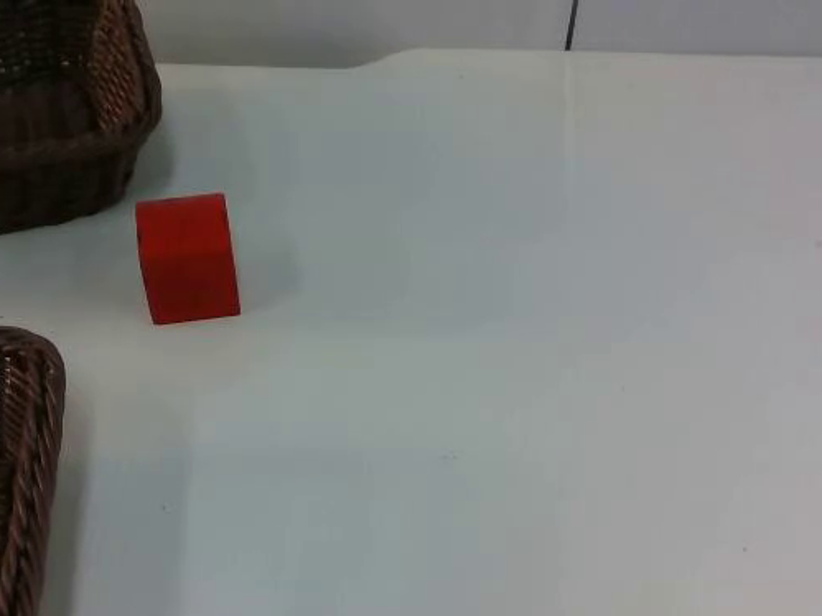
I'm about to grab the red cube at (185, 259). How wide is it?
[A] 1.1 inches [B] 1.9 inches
[B]
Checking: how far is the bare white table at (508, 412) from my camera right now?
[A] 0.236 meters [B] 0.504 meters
[B]
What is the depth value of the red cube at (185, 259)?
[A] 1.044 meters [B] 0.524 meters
[B]
